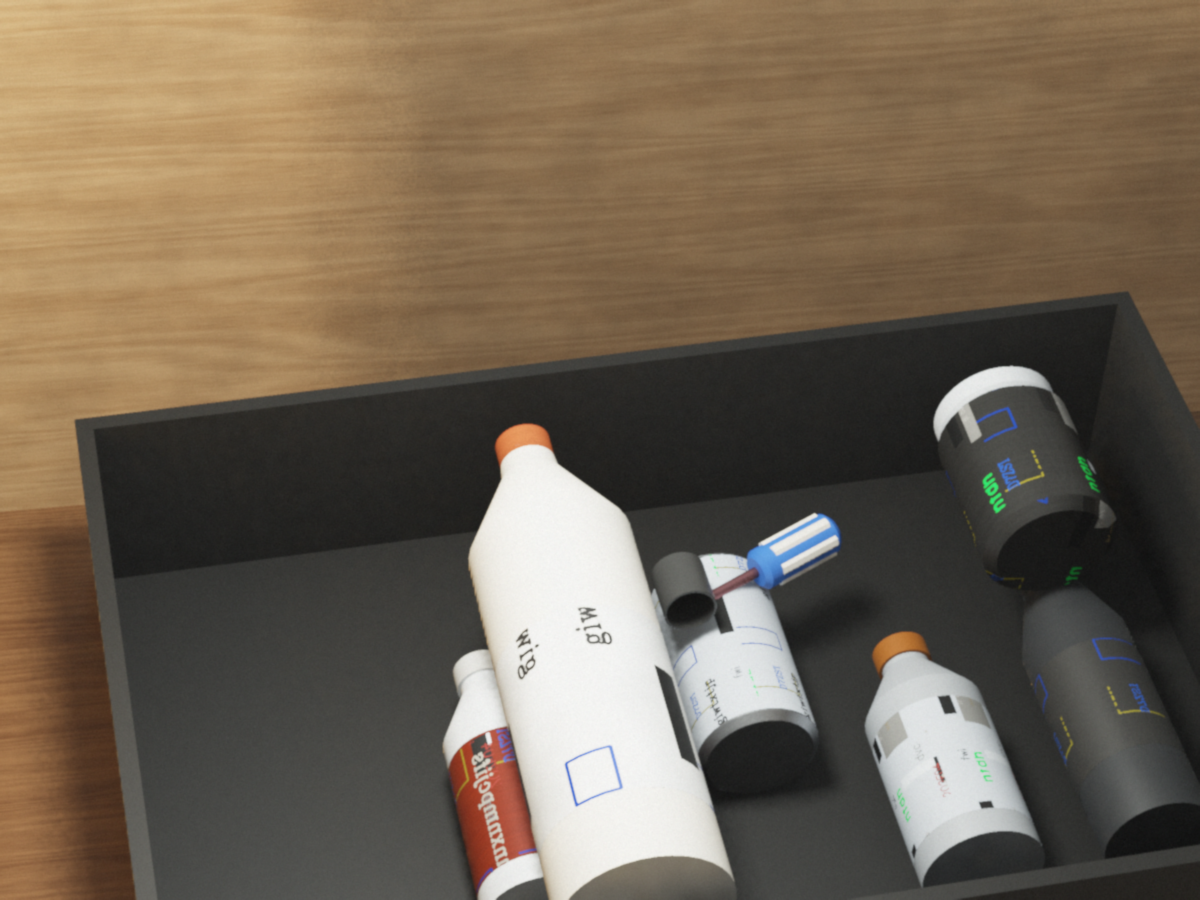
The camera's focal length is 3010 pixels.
### How far do you reckon the cap at 684,591 is from the can at 741,688?
Roughly 0.06 meters

### The can at 741,688 — depth?
Roughly 1.57 meters

### Of pixel 195,581 and pixel 1118,877, is the latter farther from the camera? Answer yes or no.
No

### Tell me if the cap at 684,591 is beyond 1 meter from the camera. Answer yes or no.
Yes

### Estimate how far from the lens the bottle at 1109,723 is.
Roughly 1.57 meters

### Which is nearer to us in this shot, pixel 894,509 or pixel 974,780?
Pixel 974,780

### Tell me the distance between the camera and pixel 486,357.
Roughly 2.16 meters

### Relative to the camera, is pixel 158,429 nearer than pixel 360,72? Answer yes or no.
Yes

